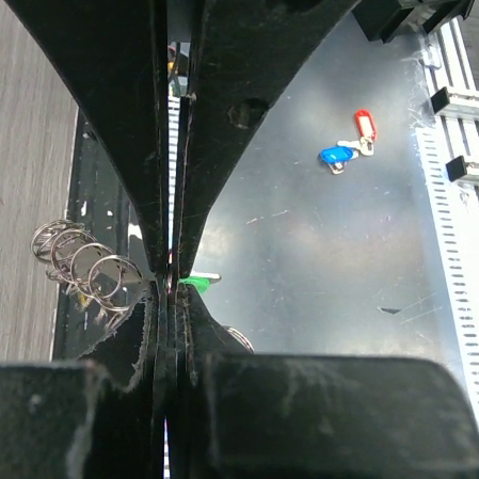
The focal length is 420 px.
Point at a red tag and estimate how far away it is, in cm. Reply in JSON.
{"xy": [363, 117], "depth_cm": 56.8}
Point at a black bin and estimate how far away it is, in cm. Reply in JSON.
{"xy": [403, 5], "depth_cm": 55.3}
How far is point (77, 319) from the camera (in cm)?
42.4
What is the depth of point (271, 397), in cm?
3.5
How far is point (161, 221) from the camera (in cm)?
12.1
